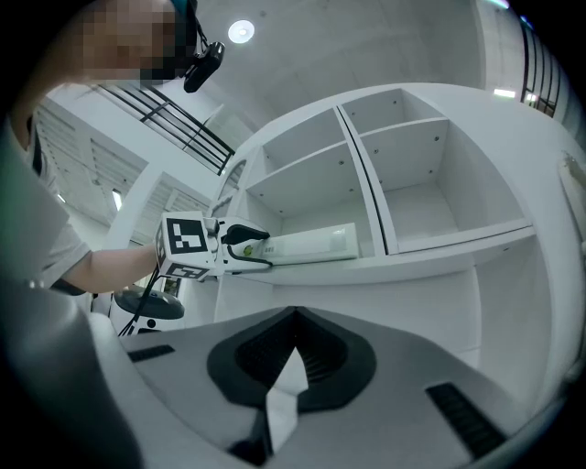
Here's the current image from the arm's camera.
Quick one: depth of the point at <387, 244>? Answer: 17.9 cm
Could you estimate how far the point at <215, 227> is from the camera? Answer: 20.4 cm
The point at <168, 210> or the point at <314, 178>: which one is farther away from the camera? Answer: the point at <168, 210>
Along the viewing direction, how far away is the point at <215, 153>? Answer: 217.1 cm
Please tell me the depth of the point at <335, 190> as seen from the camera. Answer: 47.7 cm
